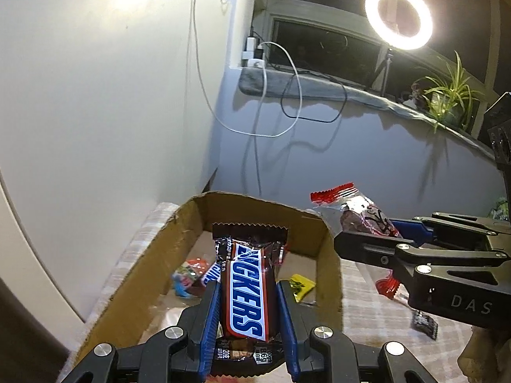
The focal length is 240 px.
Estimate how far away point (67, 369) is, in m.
0.147
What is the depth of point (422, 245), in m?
0.148
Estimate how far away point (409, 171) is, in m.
0.646
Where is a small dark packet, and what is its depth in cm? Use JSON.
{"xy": [425, 323], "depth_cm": 21.9}
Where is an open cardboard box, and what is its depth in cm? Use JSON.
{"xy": [331, 263], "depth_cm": 23.4}
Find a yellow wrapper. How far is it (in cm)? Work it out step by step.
Position in the image: (302, 286)
Edges: (290, 276), (308, 293)
Size in the image = sqrt((308 - 290)^2 + (293 - 276)^2) = 25 px
Actual size: about 2.7 cm
Depth = focal length * actual size / size in the image = 240 * 2.7 / 25 = 25.9 cm
